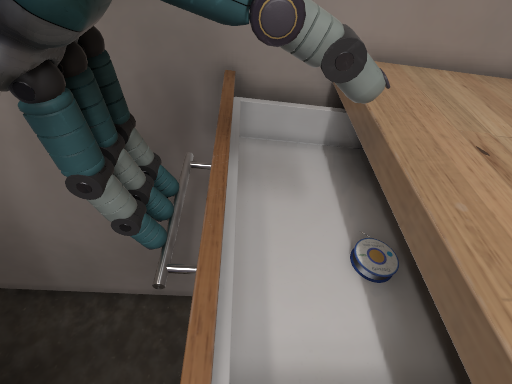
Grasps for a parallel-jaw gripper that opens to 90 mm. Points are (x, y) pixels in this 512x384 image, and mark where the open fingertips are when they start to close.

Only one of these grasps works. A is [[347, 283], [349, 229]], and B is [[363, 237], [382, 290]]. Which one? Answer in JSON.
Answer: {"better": "B", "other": "slips"}

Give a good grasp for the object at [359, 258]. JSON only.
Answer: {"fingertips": [[346, 243], [400, 282]]}

